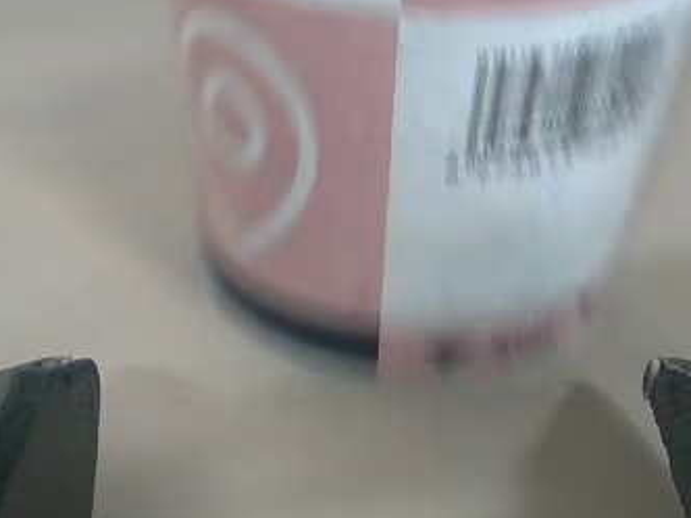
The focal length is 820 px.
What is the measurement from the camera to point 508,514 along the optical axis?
97mm

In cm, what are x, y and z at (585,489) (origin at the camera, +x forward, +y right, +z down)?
(10.0, 2.9, 2.8)

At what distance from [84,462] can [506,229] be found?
2.13 inches

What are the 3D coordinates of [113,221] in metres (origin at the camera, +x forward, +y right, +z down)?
(0.133, -0.038, -0.006)

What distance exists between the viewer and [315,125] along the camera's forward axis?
0.09m

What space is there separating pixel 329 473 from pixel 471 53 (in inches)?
2.04

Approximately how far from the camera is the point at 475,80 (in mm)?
84

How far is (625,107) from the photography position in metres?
0.09

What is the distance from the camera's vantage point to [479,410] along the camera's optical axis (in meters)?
0.11

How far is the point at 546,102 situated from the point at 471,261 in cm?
2.1

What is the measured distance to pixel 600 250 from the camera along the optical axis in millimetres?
109

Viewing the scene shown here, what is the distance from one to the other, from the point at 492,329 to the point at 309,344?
2.5 centimetres

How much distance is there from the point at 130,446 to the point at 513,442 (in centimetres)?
4.9

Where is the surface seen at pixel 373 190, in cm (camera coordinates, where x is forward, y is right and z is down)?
(9.3, 0.3, -0.8)

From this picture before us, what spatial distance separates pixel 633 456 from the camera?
0.10 m

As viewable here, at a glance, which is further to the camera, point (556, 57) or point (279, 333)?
point (279, 333)

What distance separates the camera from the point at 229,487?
9.8 centimetres

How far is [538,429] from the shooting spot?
0.347ft

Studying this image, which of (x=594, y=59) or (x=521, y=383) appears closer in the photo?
(x=594, y=59)

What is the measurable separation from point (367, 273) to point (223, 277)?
1.10 inches
